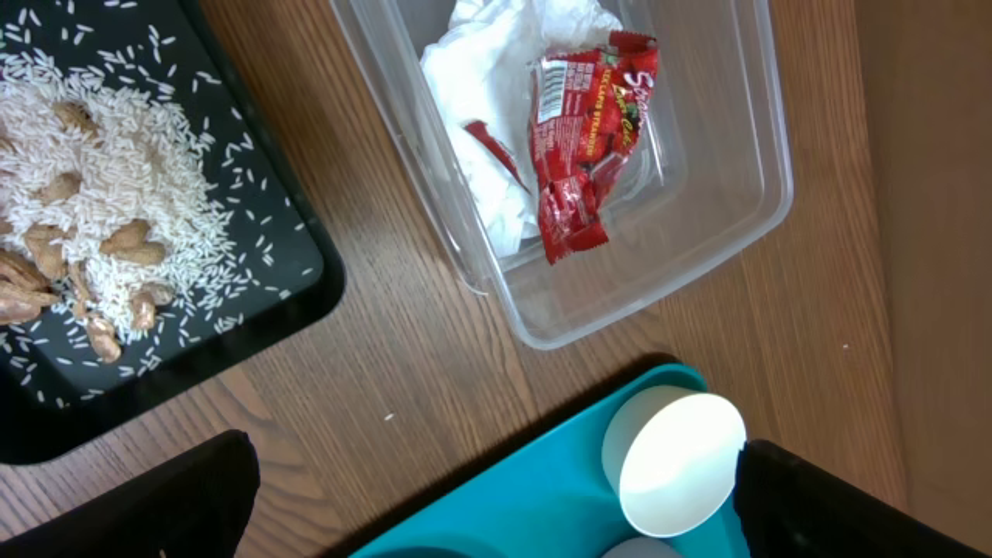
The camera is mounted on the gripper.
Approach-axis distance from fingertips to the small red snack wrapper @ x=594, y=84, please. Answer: About 21.5 cm.
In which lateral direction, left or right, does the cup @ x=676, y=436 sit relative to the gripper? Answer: Right.
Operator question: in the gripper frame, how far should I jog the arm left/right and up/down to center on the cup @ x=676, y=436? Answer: 13.5 cm right / 20.0 cm down.
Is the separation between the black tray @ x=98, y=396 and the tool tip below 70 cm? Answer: Yes.
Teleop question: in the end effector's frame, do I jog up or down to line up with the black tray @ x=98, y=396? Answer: Down.
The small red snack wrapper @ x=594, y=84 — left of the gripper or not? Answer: No.
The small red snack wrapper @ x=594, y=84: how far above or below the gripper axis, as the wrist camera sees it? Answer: 4.9 cm up.
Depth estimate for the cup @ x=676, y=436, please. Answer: About 37.9 cm.
